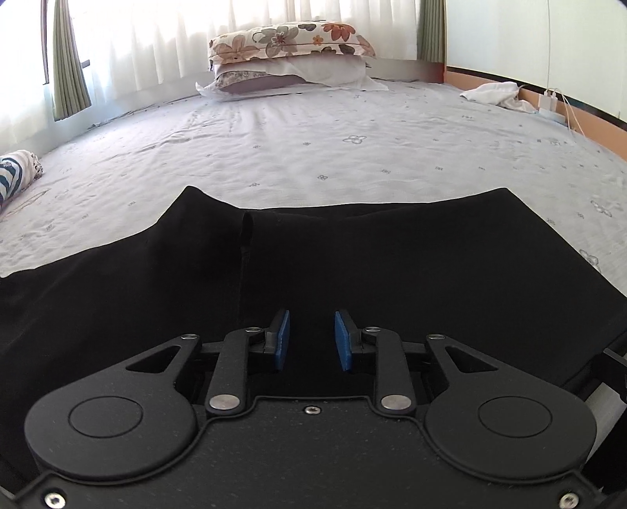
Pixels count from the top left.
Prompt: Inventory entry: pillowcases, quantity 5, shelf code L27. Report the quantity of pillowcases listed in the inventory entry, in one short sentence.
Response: The entry lists 5 pillowcases.

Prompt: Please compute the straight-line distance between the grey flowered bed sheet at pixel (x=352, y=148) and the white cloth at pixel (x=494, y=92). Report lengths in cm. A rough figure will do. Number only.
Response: 96

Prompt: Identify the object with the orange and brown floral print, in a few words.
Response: A pillow

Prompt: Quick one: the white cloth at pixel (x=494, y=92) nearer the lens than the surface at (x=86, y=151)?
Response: No

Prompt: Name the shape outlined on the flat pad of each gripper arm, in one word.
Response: Oval

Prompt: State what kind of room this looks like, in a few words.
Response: A bedroom

